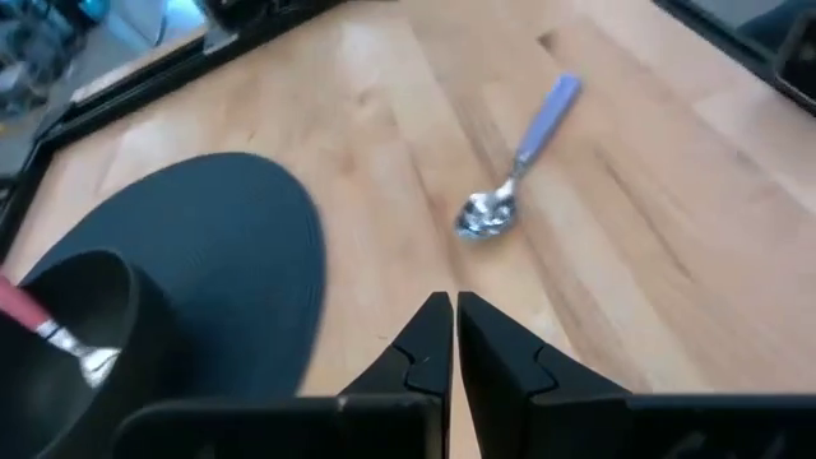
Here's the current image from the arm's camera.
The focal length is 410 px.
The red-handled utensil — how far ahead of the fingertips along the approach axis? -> 6 in
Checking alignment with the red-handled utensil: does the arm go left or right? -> left
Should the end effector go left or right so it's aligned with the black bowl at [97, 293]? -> left
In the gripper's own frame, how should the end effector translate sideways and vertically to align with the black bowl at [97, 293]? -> 9 in left and 3 in down
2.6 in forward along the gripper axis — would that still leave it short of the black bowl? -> yes
